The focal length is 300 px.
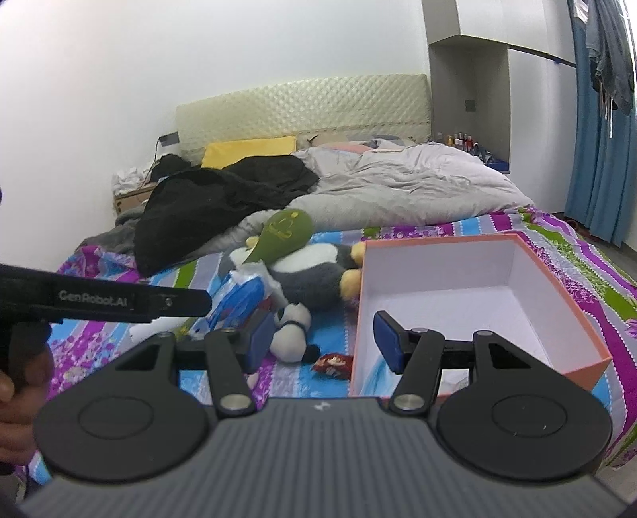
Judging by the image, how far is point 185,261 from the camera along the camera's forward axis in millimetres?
753

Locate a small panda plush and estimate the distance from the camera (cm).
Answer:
[293,331], 44.7 cm

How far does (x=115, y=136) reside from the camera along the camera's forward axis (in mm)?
1607

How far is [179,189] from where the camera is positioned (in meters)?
0.785

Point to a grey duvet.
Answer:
(406,187)

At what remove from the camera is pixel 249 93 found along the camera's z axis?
1.797 metres

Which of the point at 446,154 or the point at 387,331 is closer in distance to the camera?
the point at 387,331

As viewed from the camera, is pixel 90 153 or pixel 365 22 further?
pixel 365 22

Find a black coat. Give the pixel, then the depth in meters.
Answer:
(215,203), 0.743 meters

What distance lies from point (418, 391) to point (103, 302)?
5.16 inches

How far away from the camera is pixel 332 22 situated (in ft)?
5.384

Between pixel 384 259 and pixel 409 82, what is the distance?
5.841 ft

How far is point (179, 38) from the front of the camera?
160.8 cm

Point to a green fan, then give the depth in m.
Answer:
[285,235], 0.550 m

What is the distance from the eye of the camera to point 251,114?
1850 millimetres

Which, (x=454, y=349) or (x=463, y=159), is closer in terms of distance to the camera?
(x=454, y=349)

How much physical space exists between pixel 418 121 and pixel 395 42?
0.624m

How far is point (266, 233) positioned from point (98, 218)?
1.675 metres

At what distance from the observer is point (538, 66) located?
4.273 ft

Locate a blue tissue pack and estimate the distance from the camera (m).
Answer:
[235, 303], 0.451 m

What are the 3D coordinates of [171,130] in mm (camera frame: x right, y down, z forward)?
(-1162, -884, 1931)

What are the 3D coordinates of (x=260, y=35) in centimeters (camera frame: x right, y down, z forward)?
(-44.2, -149.1, 167.0)

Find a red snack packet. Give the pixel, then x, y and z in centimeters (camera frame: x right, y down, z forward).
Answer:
(333, 363), at (1.4, 16.9, 40.2)
